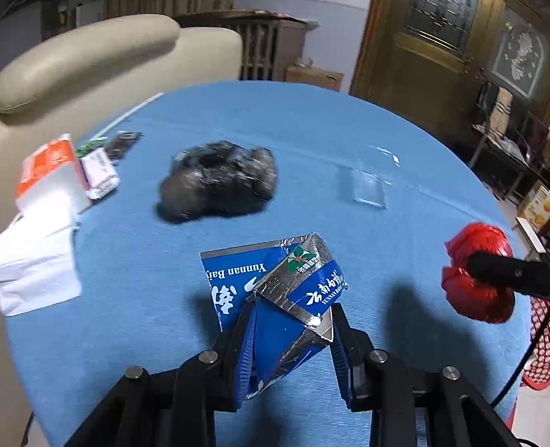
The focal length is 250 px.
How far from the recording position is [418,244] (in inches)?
9.83

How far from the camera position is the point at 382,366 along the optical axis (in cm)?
6.7

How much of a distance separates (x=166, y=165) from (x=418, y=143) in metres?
0.50

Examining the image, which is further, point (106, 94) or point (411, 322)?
point (106, 94)

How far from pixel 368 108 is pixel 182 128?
1.545 ft

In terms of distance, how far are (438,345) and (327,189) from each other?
0.705ft

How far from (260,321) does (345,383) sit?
0.05 m

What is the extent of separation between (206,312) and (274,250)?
87mm

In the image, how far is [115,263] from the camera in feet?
0.66

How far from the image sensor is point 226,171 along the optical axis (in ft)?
0.77

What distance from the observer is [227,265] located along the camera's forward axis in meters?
0.14

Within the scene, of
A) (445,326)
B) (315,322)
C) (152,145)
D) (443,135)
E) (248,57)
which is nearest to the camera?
(315,322)

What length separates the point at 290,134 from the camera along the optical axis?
0.40 m

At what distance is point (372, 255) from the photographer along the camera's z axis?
23.2 cm

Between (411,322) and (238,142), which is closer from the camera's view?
(411,322)

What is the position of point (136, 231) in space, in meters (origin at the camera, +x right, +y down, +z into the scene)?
(-0.144, 0.005, 0.228)

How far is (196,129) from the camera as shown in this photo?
1.284ft

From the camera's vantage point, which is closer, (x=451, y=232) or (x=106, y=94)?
(x=451, y=232)

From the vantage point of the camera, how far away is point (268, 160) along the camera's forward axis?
0.24m

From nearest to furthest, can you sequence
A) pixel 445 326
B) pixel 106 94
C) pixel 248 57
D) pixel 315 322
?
pixel 315 322, pixel 445 326, pixel 106 94, pixel 248 57

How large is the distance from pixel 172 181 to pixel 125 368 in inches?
6.62

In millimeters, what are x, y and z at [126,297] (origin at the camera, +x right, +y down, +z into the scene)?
(-128, 60, 178)

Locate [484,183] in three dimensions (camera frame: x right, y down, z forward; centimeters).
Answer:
(196.7, -44.2, 171.3)
